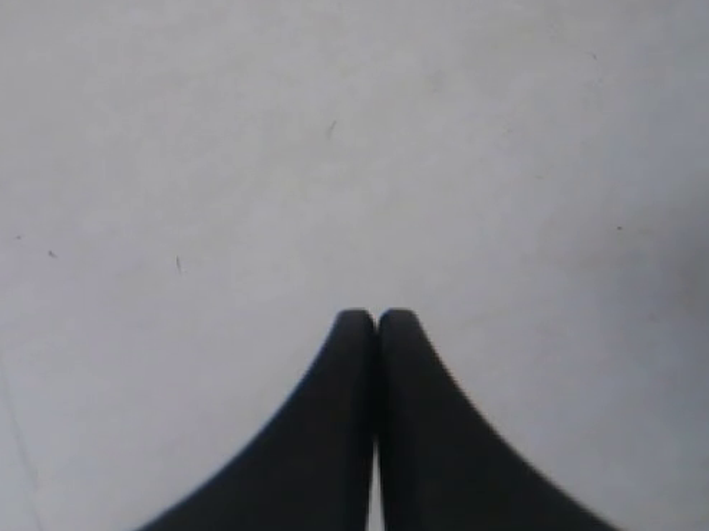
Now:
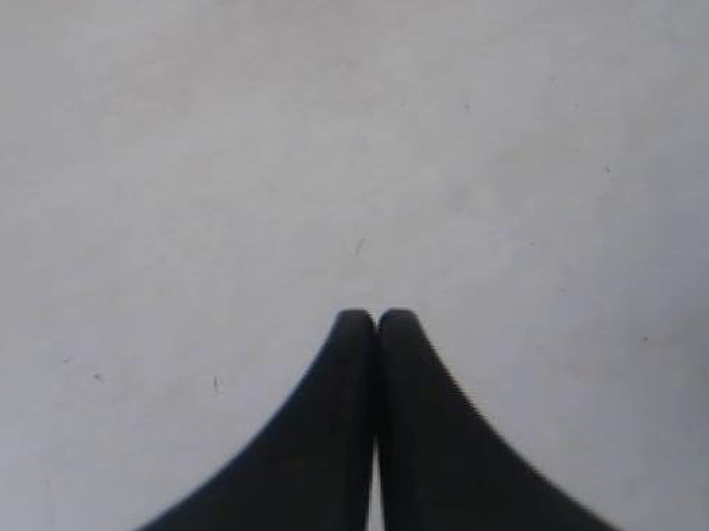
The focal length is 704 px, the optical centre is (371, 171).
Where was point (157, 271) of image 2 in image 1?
[115, 147]
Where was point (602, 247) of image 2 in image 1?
[580, 138]
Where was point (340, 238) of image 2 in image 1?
[310, 120]
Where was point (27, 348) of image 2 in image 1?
out of view
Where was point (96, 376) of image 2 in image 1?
[52, 251]
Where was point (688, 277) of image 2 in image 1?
[665, 171]
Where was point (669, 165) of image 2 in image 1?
[656, 57]
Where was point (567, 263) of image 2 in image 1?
[544, 153]
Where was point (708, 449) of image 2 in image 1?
[670, 339]
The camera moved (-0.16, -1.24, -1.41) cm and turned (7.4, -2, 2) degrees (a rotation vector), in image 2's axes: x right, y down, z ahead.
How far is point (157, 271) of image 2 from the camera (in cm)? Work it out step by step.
In image 1: (115, 147)
Lens distortion: small
With the camera's turn undone = (115, 147) rotated by (-7.4, 2, -2) degrees = (142, 246)
Disparity in y = 246 − 271 = -25 px
Pixels from centre = 246 − 171 = 75 px
Depth = (focal length × move down − pixels from centre × move ahead) ÷ disparity = (704 × (-1.24) − 75 × (-1.41)) ÷ (-25) = (-872.96 − (-105.75)) ÷ (-25) = -767.21 ÷ (-25) = 30.7 cm
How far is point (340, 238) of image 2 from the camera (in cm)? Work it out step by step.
In image 1: (310, 120)
Lens distortion: small
With the camera's turn undone = (310, 120) rotated by (-7.4, 2, -2) degrees = (335, 213)
Disparity in y = 213 − 238 = -25 px
Pixels from centre = 213 − 171 = 42 px
Depth = (focal length × move down − pixels from centre × move ahead) ÷ disparity = (704 × (-1.24) − 42 × (-1.41)) ÷ (-25) = (-872.96 − (-59.22)) ÷ (-25) = -813.74 ÷ (-25) = 32.5 cm
